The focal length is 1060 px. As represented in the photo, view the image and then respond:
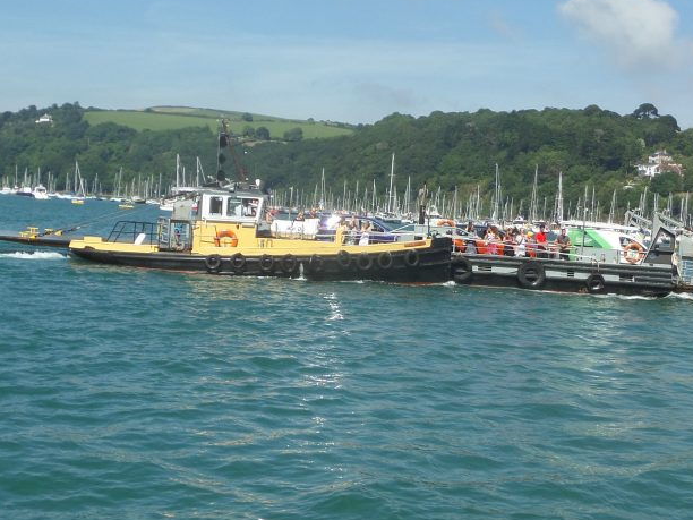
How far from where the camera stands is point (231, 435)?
553 inches

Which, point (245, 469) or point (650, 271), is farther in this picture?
point (650, 271)

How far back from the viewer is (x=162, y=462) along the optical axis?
40.5 feet

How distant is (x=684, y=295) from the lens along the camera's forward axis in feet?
125

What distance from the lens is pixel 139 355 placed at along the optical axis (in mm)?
20296

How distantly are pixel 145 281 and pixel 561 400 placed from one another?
1937 cm

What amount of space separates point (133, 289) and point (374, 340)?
10661 millimetres

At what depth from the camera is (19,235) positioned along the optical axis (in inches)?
1897

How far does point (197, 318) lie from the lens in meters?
26.2

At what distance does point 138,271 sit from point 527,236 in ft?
52.9

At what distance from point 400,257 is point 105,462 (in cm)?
2436

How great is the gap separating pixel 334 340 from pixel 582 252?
18.5 metres

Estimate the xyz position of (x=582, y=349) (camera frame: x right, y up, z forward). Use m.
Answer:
(5.51, -2.09, 24.73)

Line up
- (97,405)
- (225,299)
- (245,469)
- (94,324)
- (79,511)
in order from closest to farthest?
(79,511) → (245,469) → (97,405) → (94,324) → (225,299)

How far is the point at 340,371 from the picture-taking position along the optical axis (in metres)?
19.8

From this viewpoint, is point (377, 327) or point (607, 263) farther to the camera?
point (607, 263)

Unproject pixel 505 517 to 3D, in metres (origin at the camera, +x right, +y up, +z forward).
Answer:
(1.63, -2.63, 10.83)

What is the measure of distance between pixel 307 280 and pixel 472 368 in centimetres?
1587

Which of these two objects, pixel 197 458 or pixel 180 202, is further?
pixel 180 202

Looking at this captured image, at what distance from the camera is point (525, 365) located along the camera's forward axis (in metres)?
21.5

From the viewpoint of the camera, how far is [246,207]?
1485 inches

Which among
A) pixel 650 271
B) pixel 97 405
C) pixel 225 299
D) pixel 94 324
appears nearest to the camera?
pixel 97 405

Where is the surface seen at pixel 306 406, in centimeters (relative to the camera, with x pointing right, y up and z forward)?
(-62, -225, 1631)
